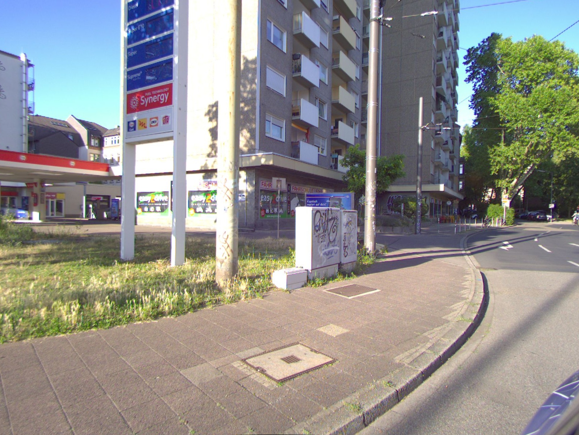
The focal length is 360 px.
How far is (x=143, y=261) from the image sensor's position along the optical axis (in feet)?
25.0

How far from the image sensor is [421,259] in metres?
10.4

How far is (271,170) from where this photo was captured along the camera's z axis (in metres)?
21.8

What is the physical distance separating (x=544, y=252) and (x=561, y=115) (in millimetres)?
38877

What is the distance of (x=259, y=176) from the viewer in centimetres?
2063

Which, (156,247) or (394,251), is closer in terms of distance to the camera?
(156,247)

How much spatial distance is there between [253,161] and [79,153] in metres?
73.6

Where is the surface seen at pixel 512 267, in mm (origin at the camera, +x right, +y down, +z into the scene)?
(6250, 1335, 10321)

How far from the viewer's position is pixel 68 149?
205 ft

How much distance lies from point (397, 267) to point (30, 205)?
32581 mm

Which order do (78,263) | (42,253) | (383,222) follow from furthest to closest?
(383,222)
(42,253)
(78,263)

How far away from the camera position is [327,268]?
23.4 feet

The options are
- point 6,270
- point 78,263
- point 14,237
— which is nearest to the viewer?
point 6,270

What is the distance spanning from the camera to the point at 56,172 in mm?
25111

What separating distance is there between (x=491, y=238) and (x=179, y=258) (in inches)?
754

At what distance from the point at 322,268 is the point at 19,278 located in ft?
16.7

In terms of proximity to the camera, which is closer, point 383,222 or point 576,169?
point 383,222

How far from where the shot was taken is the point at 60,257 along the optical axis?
7.91 metres

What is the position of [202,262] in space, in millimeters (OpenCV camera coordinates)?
(-1864, 914, 7585)

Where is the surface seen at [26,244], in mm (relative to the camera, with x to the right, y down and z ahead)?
(-8105, 791, 10794)

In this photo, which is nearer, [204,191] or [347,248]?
[347,248]

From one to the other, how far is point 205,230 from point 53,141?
54.9 m

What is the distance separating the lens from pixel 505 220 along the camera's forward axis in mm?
42504
